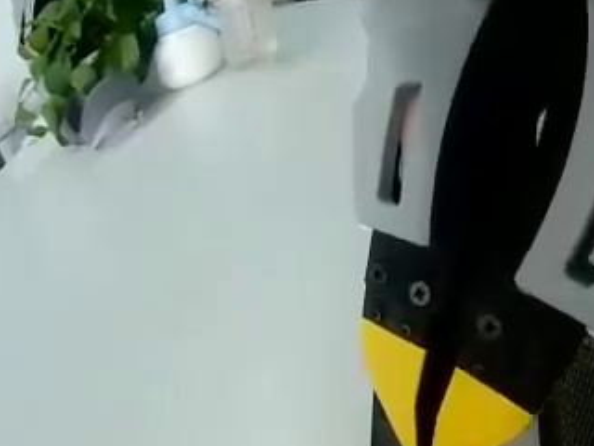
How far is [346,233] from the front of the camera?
0.240 metres

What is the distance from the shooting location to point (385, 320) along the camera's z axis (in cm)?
10.6

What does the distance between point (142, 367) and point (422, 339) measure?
0.175m

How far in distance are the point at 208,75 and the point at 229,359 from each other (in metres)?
0.544

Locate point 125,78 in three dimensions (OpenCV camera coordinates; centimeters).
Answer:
(-28.3, -22.9, 54.6)

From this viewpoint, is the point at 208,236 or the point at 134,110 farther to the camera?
the point at 134,110

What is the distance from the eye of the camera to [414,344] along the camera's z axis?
0.326ft

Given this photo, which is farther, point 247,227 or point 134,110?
point 134,110

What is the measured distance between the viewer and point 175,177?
0.362 m

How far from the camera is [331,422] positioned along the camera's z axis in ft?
0.508

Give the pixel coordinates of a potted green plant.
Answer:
(91, 30)

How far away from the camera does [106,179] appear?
42.2 centimetres

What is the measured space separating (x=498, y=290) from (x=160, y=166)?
0.375 m

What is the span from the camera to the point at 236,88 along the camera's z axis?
0.518 meters

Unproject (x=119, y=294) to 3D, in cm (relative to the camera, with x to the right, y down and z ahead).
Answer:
(-13.2, 4.3, 26.1)

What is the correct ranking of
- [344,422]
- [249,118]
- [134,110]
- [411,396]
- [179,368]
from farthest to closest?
[134,110]
[249,118]
[179,368]
[344,422]
[411,396]

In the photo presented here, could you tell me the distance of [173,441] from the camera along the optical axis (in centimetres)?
16.8

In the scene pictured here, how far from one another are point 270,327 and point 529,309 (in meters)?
0.151
